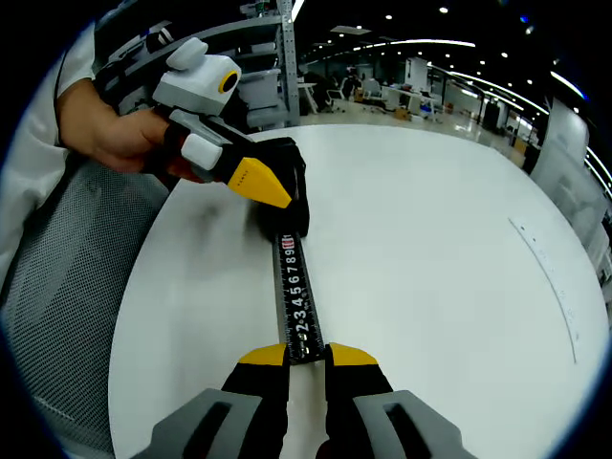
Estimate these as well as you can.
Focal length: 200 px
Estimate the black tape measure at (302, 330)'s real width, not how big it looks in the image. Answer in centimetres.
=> approximately 2.5 centimetres
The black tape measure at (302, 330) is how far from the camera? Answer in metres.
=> approximately 0.118 metres
